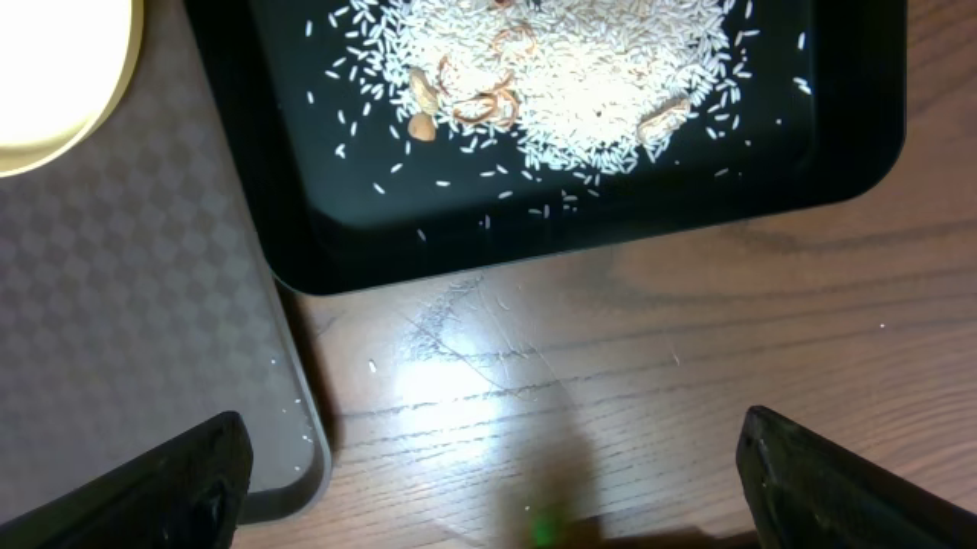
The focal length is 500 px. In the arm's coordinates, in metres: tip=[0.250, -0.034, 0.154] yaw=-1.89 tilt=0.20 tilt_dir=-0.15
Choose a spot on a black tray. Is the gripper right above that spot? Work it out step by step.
Black tray: pixel (338, 231)
Spot straight below the gripper: (496, 264)
Offset right in the picture ≈ -0.082 m
Offset up in the picture ≈ 0.017 m
Picture right, in the arm's axes = (cos(yaw), sin(yaw)) = (cos(-1.89), sin(-1.89)) = (-0.314, -0.949)
Picture up, in the arm's axes = (-sin(yaw), cos(yaw)) = (0.949, -0.314)
Move = offset right * picture right + offset up * picture up = -0.082 * (-0.314, -0.949) + 0.017 * (0.949, -0.314) = (0.042, 0.072) m
Goal = tip + move = (0.250, -0.034) + (0.042, 0.072) = (0.292, 0.038) m
Length of the move = sqrt(0.042^2 + 0.072^2) = 0.083 m
Lined up (within 0.02 m)? 0.083 >= 0.02, so no
